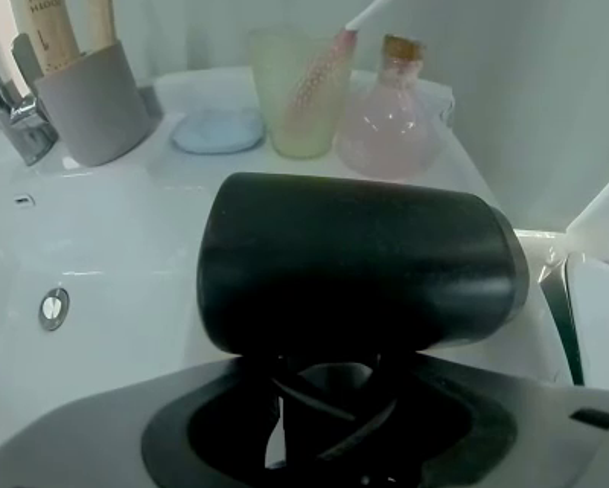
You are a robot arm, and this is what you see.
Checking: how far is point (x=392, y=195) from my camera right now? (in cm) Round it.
9 centimetres

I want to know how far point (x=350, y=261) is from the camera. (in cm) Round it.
8 centimetres

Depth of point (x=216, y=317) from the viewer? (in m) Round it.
0.08 metres

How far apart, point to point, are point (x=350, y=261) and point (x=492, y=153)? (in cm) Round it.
56 centimetres

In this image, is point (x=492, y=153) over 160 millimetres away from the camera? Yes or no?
Yes

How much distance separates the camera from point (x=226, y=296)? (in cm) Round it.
8 centimetres

